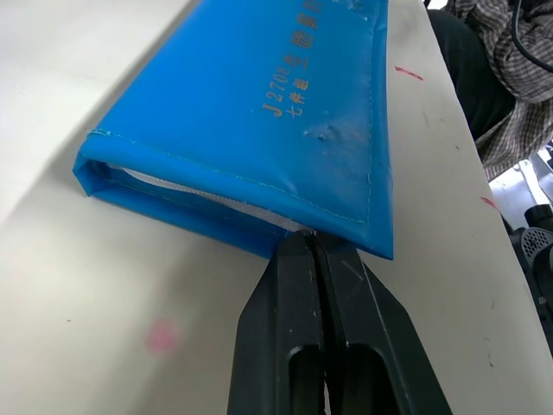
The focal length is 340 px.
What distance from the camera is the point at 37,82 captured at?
0.358 ft

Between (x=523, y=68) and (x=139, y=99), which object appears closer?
(x=139, y=99)

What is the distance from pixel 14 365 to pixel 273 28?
134mm

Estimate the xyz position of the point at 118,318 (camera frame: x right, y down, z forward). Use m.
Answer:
(-0.039, 0.027, 0.081)

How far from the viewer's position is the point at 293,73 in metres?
0.122

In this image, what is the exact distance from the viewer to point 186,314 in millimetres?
87

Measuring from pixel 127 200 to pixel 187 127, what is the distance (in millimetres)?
27

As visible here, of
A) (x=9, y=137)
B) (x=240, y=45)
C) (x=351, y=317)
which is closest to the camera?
(x=351, y=317)

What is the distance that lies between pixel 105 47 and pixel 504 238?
18.3cm

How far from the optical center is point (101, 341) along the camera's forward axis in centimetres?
7.7

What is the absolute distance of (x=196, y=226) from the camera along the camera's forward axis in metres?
0.099

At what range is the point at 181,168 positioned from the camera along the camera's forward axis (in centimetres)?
8.4

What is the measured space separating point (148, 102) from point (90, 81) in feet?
0.125

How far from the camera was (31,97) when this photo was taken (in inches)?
4.14

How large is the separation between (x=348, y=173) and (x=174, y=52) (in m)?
0.071

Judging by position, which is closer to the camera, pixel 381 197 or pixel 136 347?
pixel 136 347

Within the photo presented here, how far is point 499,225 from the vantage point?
0.153 m

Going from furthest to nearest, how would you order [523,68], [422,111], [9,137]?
[523,68] → [422,111] → [9,137]

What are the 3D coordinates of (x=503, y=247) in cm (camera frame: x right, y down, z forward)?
(9.7, 1.8, 14.5)

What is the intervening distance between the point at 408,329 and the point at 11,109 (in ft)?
0.402

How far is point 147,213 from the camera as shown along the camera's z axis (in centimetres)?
9.7

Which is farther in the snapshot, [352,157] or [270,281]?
[352,157]

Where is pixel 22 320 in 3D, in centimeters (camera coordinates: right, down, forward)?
(-5.7, 2.5, 7.4)
